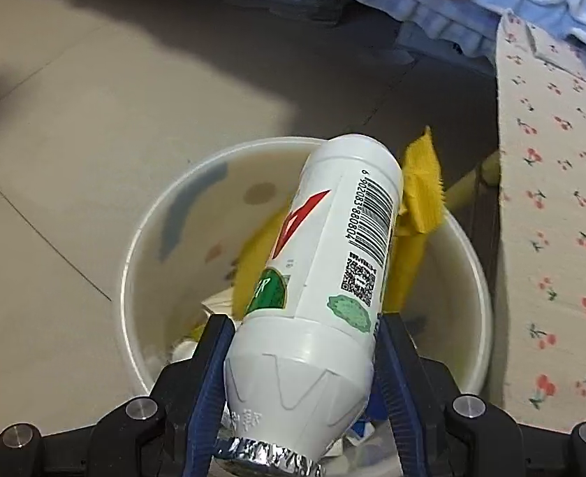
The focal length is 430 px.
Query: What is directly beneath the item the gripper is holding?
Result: A round, open bin
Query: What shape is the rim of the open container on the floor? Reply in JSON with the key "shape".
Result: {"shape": "round"}
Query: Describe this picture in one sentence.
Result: A gripper with dark fingers holds a white bottle with a foil-covered end over a round bin with rubbish in it, on a tiled floor beside a cloth with a cherry print.
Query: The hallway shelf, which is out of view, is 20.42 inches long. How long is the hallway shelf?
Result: 20.42 inches
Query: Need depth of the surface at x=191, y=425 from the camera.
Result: 76 mm
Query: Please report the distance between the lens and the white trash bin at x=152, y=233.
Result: 210 mm
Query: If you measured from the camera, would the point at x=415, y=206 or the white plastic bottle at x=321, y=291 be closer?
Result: the white plastic bottle
